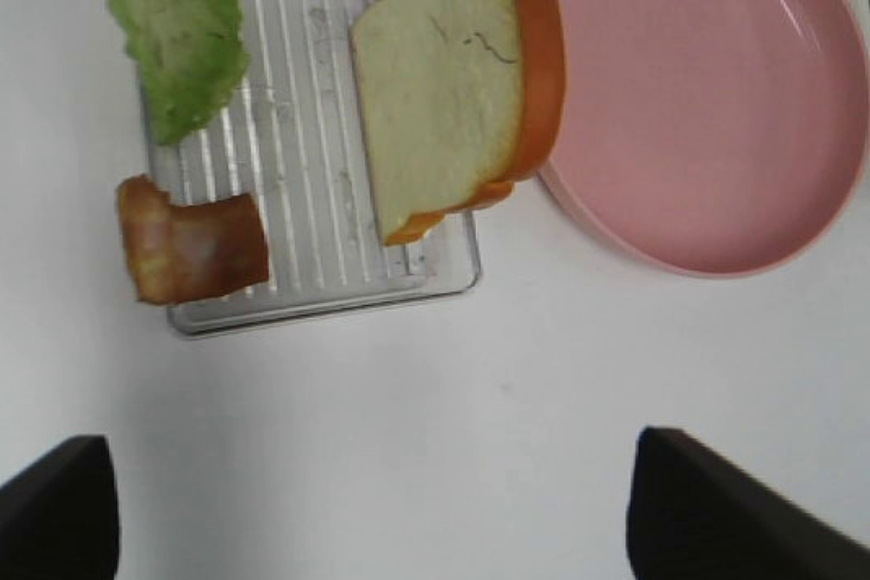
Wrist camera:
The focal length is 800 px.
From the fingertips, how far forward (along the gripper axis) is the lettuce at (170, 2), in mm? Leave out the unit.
269
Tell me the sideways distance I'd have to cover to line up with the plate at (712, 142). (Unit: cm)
right by 19.0
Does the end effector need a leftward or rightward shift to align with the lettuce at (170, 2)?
left
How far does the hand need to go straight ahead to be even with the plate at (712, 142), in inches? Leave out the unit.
13.1
